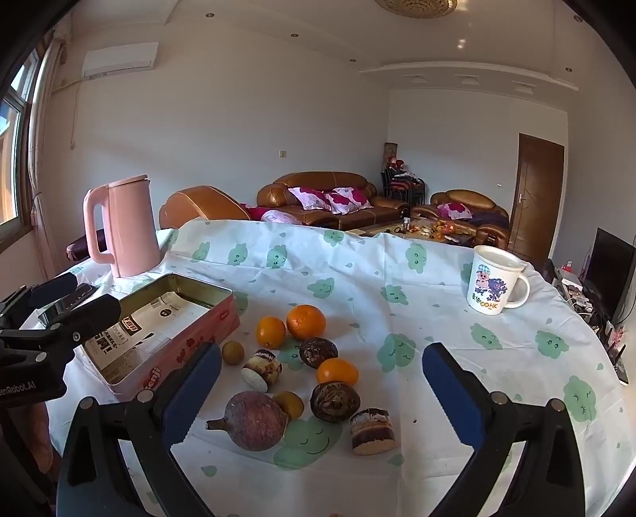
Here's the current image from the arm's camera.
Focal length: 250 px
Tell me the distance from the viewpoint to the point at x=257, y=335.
270 mm.
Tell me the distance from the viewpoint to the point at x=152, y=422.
49 mm.
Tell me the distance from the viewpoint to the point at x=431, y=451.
150 mm.
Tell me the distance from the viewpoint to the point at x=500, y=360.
244 mm.
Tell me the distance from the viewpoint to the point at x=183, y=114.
1807 mm.
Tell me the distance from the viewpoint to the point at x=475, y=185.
3397 mm.
